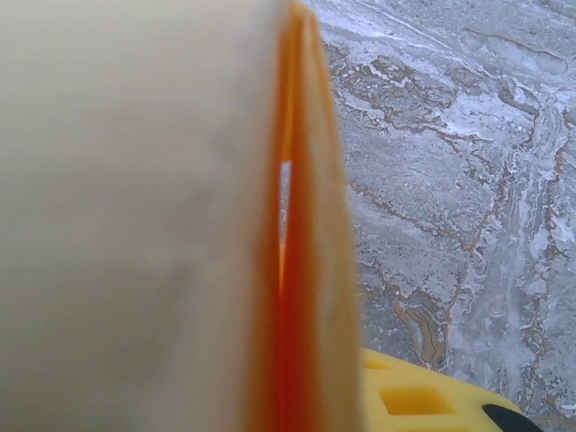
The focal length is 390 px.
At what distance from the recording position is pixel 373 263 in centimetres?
16.8

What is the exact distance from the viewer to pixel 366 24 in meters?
0.223

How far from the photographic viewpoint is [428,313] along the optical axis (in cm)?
16.3

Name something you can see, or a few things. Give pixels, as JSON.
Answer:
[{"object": "raised double wall", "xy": [319, 279]}, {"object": "blurred panel", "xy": [126, 229]}]

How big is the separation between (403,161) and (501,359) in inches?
3.86

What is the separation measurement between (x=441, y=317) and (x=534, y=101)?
0.144m

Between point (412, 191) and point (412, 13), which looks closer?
point (412, 191)

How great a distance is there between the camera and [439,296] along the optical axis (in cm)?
16.7

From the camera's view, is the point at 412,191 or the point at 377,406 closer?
the point at 377,406

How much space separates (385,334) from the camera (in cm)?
15.7

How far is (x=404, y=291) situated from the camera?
0.542 ft

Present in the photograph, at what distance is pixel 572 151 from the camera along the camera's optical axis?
0.209m

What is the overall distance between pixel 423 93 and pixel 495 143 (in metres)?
0.046

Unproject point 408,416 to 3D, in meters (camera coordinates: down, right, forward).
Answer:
(0.032, 0.019, 0.061)

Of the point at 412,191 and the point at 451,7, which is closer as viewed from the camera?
the point at 412,191

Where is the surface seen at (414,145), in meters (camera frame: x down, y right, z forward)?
(-0.036, 0.064, 0.195)

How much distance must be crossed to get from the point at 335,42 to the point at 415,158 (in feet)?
0.263

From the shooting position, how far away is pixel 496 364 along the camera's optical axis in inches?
6.24
